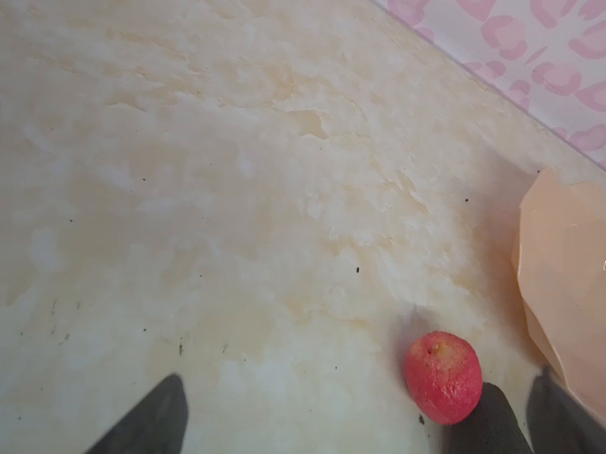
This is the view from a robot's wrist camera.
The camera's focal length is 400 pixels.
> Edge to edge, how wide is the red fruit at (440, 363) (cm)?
5 centimetres.
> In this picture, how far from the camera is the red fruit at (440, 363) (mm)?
281 millimetres.
